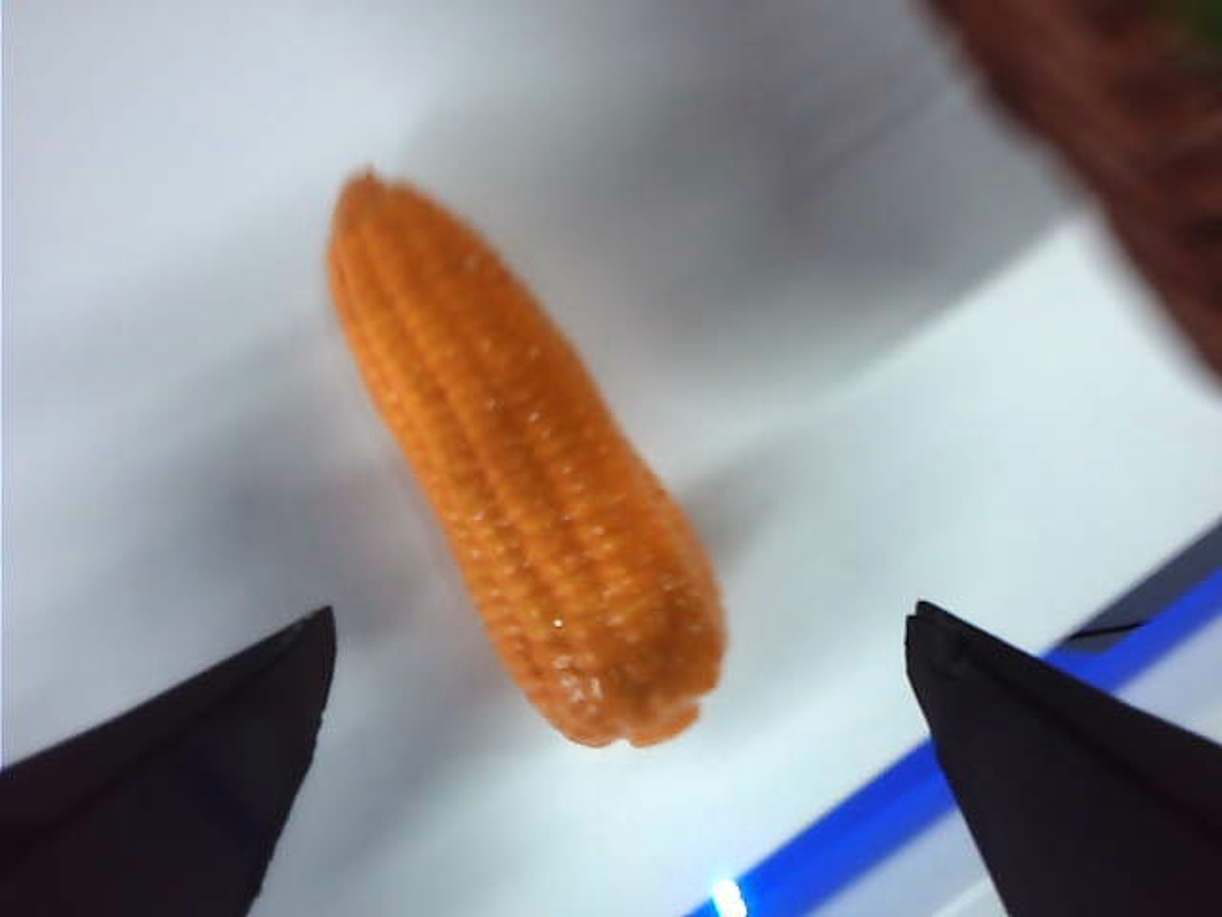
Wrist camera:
the orange corn est. width: 3.8 cm
the orange corn long side: 12.6 cm
camera depth of the orange corn: 15.4 cm
